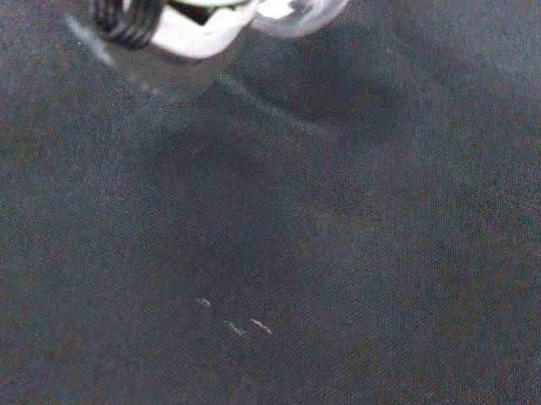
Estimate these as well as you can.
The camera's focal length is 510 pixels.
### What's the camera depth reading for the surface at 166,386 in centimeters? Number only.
11.7

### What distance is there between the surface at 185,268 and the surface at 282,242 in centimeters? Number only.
2.6

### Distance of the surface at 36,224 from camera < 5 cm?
no

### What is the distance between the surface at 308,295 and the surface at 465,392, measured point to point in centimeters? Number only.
4.6

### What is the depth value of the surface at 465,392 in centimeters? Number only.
13.1

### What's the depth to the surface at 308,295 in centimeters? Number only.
13.2

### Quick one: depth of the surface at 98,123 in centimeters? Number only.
13.9

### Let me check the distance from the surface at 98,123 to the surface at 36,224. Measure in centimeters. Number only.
3.2

